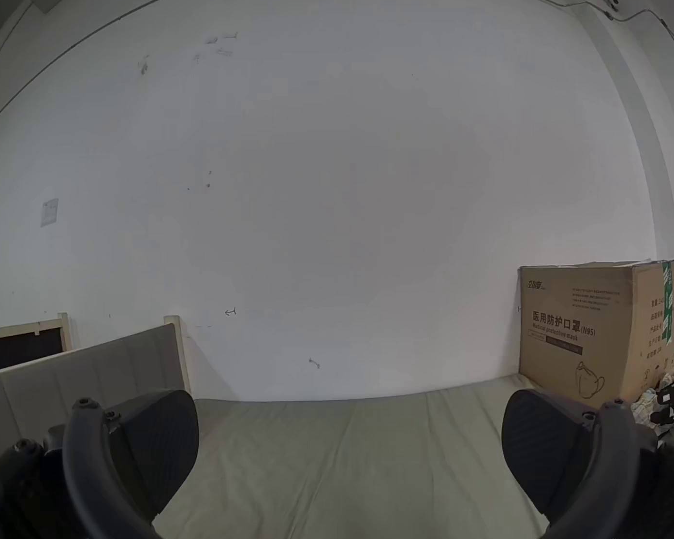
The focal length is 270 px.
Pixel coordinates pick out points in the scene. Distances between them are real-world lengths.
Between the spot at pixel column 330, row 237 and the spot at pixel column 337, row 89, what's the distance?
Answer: 0.685 m.
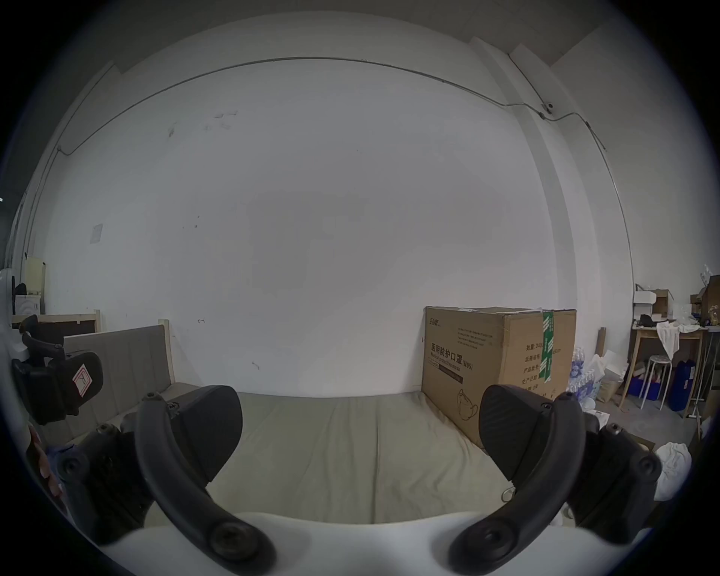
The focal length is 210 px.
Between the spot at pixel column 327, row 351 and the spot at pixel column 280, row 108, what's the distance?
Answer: 1.637 m.
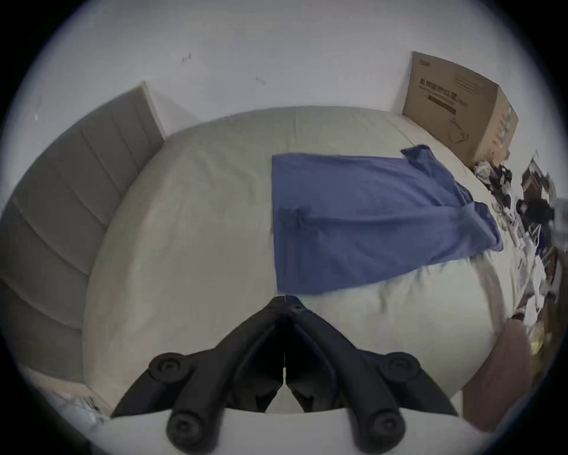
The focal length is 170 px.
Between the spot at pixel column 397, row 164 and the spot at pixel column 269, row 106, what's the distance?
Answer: 0.704 m.
